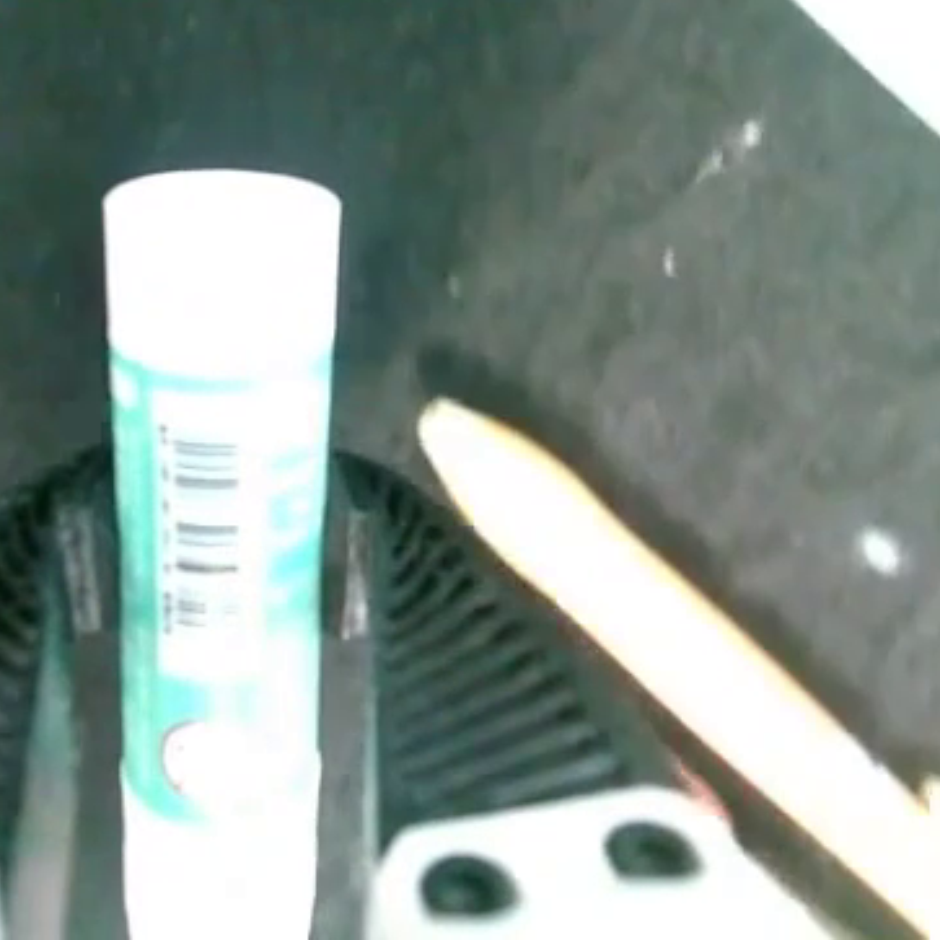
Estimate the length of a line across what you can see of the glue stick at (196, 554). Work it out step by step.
Actual size ≈ 2.1 cm
Endpoints: (120, 554), (322, 554)
Size in the image = 322 - 120 = 202 px
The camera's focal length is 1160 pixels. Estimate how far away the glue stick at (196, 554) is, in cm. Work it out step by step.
Distance = focal length · actual size / size in the image = 1160 · 2.1 / 202 = 12.1 cm
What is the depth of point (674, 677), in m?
0.140
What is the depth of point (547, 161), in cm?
12.8
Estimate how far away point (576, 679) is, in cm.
9.7
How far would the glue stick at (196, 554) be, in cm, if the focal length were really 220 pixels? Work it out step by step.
Distance = focal length · actual size / size in the image = 220 · 2.1 / 202 = 2.3 cm
